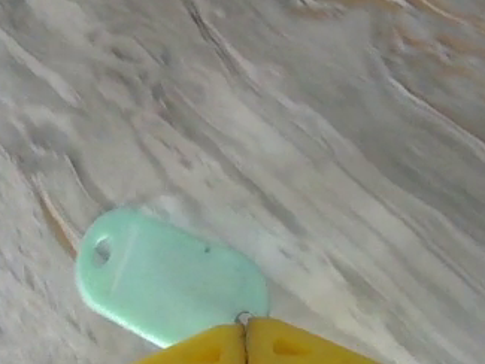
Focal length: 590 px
The overall length of the mint-green oval tag works out to 38 mm.
Measured from the camera, the mint-green oval tag is 124 mm away.
The estimated width of the mint-green oval tag is 24 mm.
